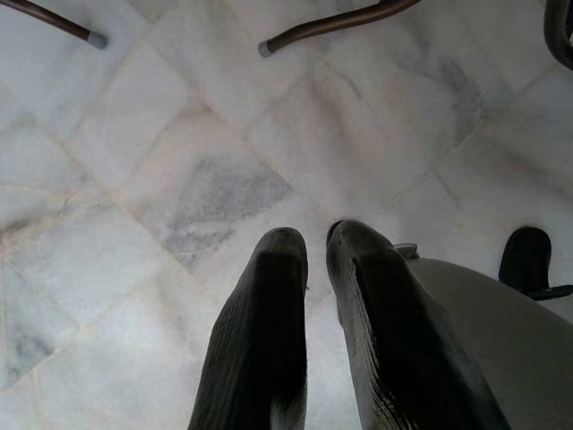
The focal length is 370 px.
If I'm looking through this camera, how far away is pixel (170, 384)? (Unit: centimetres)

The estimated depth of pixel (170, 384) from the camera is 68.1 centimetres.

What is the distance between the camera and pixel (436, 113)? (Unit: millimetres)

Looking through the camera, pixel (436, 113) is about 642 millimetres away.

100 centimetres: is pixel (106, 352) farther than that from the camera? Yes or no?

no

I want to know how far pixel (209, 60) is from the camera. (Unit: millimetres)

The distance between the lens and pixel (209, 60) is 676 millimetres.

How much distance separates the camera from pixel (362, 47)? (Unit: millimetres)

Pixel (362, 47) is at a depth of 653 millimetres.

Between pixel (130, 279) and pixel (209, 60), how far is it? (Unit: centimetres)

Between pixel (209, 60) and pixel (130, 279), the distance is 43.8 centimetres.

